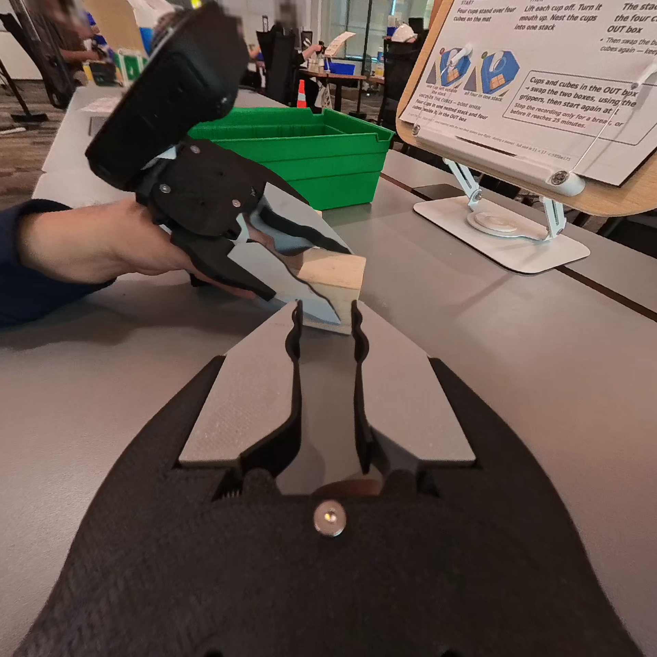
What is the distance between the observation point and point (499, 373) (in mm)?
229

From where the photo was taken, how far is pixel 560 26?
0.26m

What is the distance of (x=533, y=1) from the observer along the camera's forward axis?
10.74 inches

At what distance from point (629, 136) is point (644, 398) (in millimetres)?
214

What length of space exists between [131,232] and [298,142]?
24.3 cm

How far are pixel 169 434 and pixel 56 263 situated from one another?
0.753 ft

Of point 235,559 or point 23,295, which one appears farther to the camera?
point 23,295

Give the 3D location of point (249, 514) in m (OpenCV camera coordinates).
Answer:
(-0.014, 0.034, 0.050)

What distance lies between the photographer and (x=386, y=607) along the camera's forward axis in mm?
40

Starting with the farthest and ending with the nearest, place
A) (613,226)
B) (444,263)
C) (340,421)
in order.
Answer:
(613,226)
(444,263)
(340,421)

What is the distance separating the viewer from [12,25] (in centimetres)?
273.9

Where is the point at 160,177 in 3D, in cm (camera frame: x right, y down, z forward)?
(-10.2, -9.2, 16.8)

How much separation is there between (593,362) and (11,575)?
1.336 feet

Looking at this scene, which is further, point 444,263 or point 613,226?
point 613,226

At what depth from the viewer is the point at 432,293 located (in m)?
0.30

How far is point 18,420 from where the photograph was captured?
176mm

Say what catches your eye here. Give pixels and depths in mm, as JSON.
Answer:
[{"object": "green bin", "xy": [320, 160], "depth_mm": 374}, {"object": "white stand", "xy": [504, 234], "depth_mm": 399}]

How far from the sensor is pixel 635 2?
221 mm
